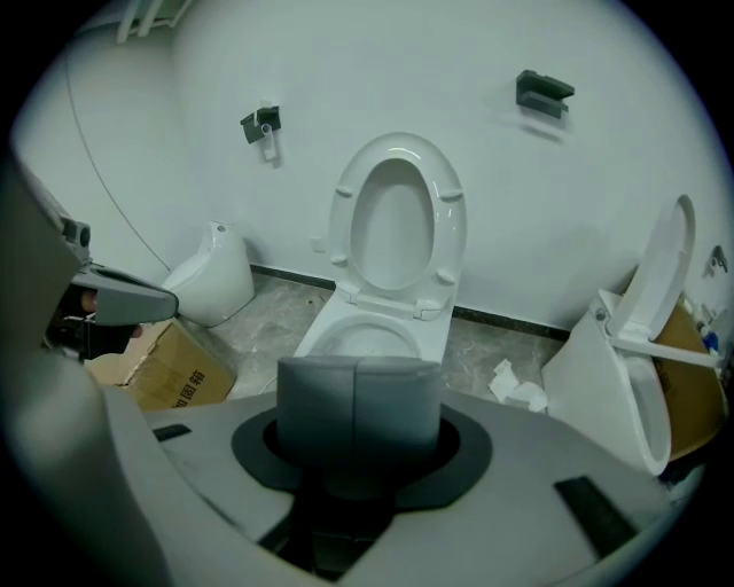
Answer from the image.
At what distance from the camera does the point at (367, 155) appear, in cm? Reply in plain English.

Estimated at 33.3 centimetres.

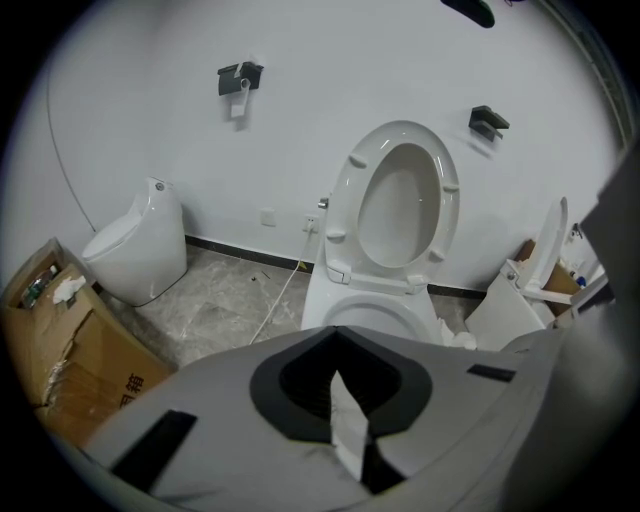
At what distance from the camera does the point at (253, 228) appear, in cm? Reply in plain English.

Estimated at 83.6 centimetres.

